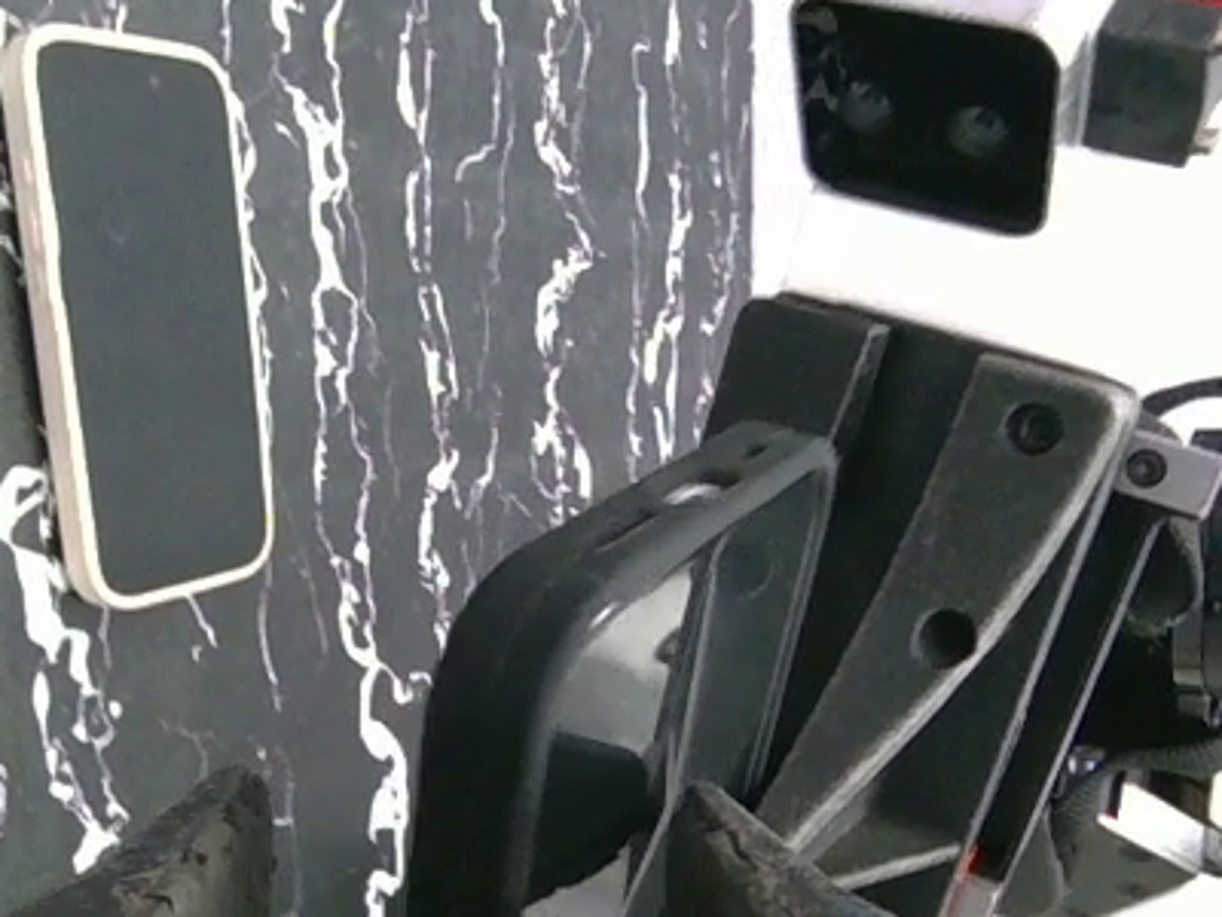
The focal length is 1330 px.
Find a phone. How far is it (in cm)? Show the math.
Location: (114, 102)
Opposite edges: (110, 32), (185, 596)
Size in the image = √((185 - 110)² + (596 - 32)²) = 569 px
Real size ≈ 15.2 cm
Depth = focal length · real size / size in the image = 1330 · 15.2 / 569 = 35.5 cm
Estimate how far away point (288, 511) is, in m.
0.437
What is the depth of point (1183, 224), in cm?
67.6
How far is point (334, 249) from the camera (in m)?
0.446
